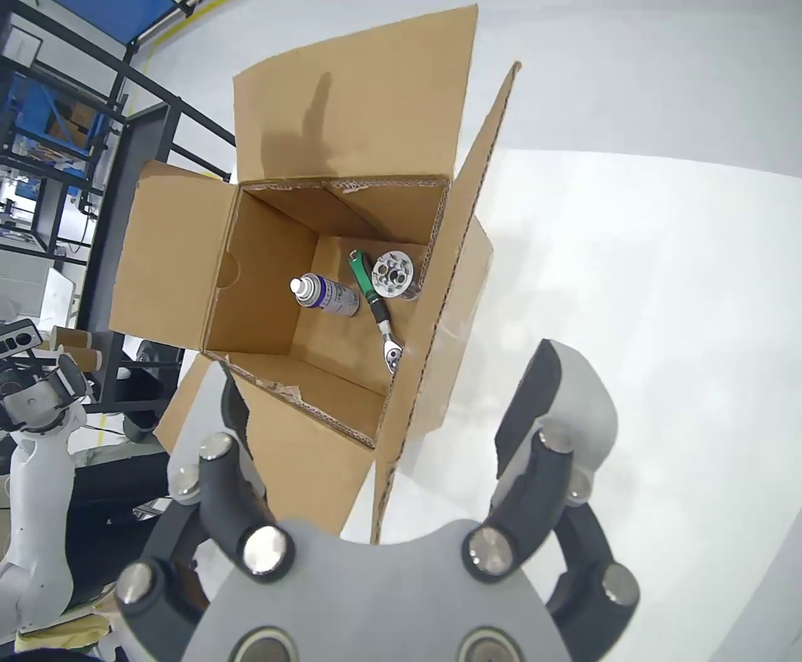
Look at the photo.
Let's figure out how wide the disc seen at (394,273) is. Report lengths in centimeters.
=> 5.5 centimeters.
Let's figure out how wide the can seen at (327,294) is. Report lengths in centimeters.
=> 4.1 centimeters.
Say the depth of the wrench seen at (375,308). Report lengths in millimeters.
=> 423 millimeters.
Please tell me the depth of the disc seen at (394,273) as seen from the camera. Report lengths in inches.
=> 15.1 inches.
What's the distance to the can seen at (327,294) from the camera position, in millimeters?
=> 396 millimeters.
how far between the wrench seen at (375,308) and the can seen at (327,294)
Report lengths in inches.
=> 2.7 inches.
